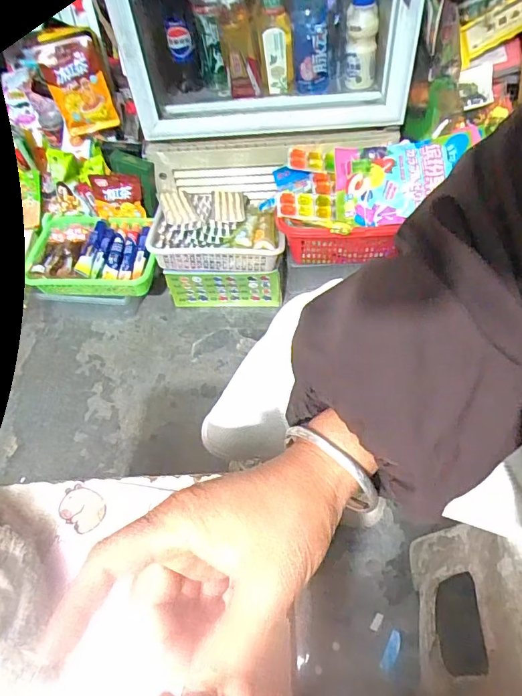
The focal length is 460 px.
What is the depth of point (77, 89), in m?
0.896
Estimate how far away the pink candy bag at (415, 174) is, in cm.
84.6
